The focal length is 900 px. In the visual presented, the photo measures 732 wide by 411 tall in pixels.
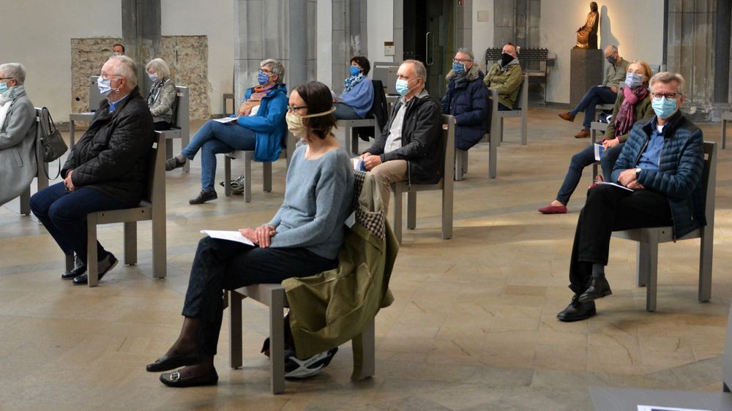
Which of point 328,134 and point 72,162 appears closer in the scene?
point 328,134

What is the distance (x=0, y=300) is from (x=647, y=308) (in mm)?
3554

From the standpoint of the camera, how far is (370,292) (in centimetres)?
357

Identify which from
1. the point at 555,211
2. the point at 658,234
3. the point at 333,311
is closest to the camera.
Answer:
the point at 333,311

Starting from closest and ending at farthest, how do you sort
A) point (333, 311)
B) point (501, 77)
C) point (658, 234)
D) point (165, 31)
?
point (333, 311) → point (658, 234) → point (501, 77) → point (165, 31)

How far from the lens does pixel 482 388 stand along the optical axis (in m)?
3.68

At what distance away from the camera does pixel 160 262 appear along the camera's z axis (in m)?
5.49

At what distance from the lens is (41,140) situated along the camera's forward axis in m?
6.70

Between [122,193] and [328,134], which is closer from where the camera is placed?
[328,134]

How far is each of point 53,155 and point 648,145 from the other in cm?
422

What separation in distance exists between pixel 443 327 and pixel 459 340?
203 mm

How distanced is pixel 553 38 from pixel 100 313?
53.5ft

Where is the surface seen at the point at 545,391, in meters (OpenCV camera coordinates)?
(0.73, 0.75, 3.63)

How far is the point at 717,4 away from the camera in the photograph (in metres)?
15.1

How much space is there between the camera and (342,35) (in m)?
17.3

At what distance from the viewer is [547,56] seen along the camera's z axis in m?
19.6

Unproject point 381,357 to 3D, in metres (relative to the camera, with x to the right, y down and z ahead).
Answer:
(0.07, 0.69, 4.09)

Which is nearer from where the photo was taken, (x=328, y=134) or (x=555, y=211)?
(x=328, y=134)

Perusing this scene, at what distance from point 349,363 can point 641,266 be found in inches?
84.5

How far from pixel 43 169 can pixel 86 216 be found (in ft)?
6.92

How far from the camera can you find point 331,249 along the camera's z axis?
12.2ft

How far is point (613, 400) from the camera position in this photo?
6.80 feet

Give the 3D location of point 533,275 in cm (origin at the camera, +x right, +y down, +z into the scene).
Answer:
(104, 43, 554)
